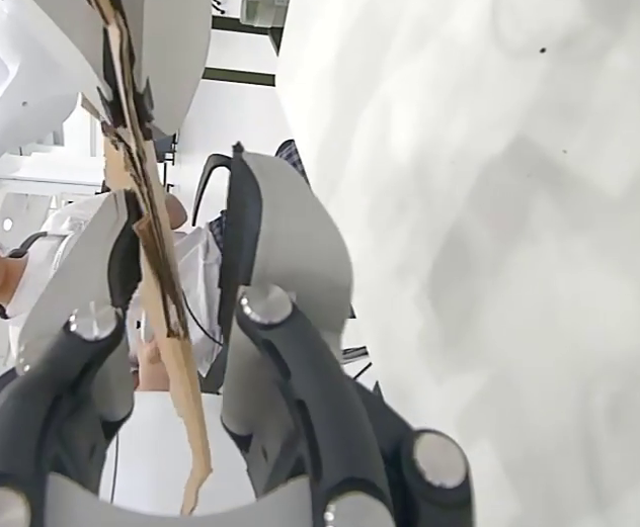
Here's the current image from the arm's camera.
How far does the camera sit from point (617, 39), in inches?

7.8 inches.

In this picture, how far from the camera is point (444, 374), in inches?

12.5 inches.

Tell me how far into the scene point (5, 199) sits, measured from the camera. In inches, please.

195.9 inches.

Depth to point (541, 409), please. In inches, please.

9.7 inches.

